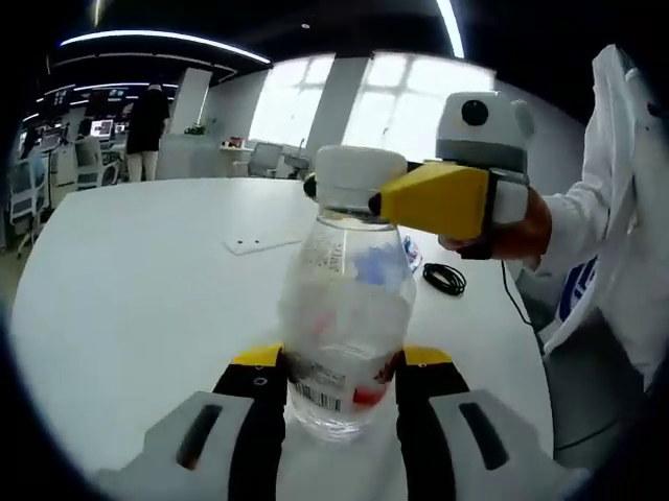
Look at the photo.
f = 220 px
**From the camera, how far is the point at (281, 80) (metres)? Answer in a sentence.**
The distance from the camera to the point at (281, 80) is 3.191 metres.

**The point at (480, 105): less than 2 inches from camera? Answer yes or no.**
no

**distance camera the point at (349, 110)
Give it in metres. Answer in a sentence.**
In camera coordinates, the point at (349, 110) has a depth of 2.581 metres.

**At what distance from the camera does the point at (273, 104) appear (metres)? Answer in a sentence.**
Measured from the camera, the point at (273, 104) is 3.396 metres away.

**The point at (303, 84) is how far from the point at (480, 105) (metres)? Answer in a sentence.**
The distance from the point at (480, 105) to the point at (303, 84) is 4.009 metres.

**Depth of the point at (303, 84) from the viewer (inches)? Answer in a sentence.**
From the lens, the point at (303, 84) is about 116.8 inches away.

